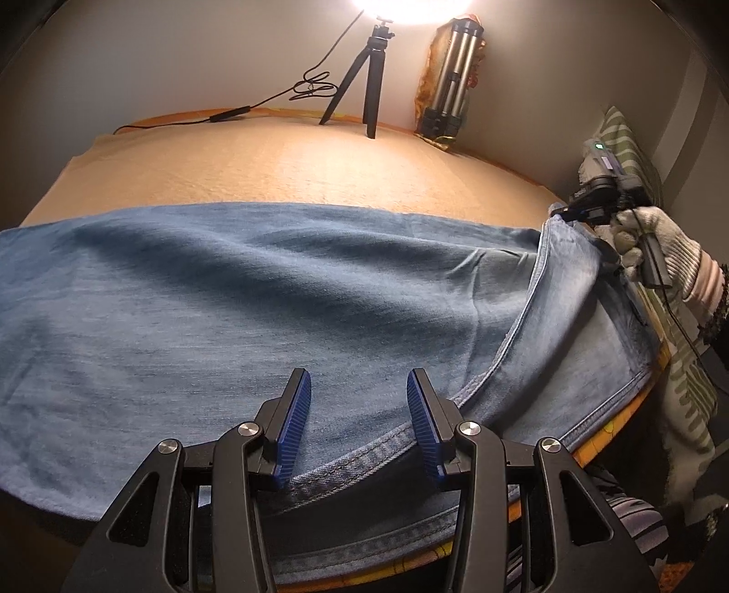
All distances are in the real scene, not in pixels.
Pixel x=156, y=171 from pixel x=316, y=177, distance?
approximately 18.4 centimeters
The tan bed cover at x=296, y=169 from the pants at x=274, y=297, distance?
approximately 18.6 centimeters
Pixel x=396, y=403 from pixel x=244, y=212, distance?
approximately 17.1 centimeters
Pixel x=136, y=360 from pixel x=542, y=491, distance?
approximately 17.0 centimeters
